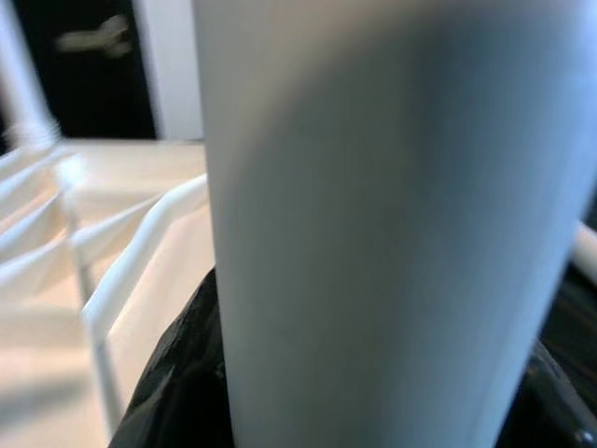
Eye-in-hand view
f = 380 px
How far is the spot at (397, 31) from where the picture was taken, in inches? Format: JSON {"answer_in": 1.6}
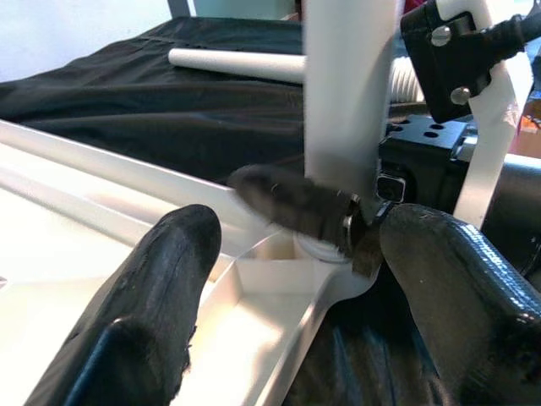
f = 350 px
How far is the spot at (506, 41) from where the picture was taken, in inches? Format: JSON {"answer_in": 4.1}
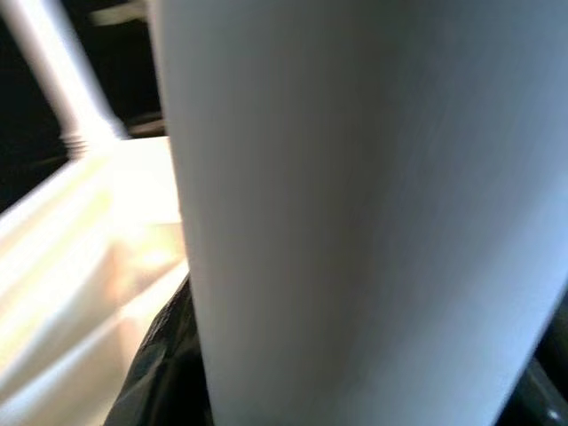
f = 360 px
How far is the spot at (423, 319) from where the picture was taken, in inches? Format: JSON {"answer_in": 2.1}
